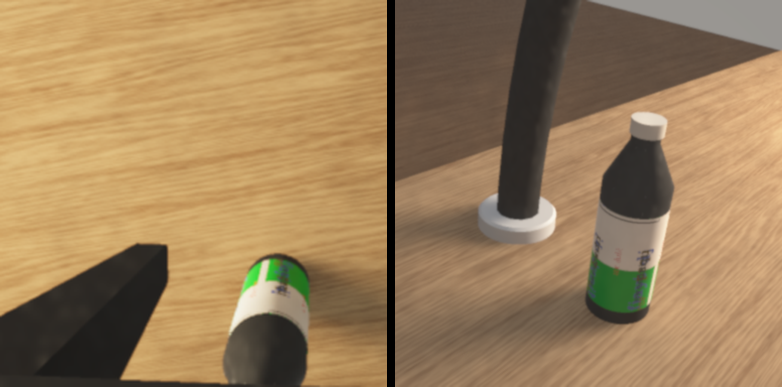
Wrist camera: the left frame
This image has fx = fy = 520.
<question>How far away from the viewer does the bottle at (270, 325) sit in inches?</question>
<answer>Approximately 15.6 inches.</answer>
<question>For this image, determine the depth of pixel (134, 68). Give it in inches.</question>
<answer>That's 19.8 inches.</answer>
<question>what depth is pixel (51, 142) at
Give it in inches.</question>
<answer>I'd say 21.3 inches.</answer>
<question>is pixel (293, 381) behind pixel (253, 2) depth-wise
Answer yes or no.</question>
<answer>no</answer>
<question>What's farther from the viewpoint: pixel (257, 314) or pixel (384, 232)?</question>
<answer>That would be pixel (384, 232).</answer>
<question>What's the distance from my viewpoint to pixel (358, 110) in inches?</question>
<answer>18.3 inches or so.</answer>
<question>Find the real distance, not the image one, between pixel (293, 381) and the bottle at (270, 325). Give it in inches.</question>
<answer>roughly 1.7 inches</answer>
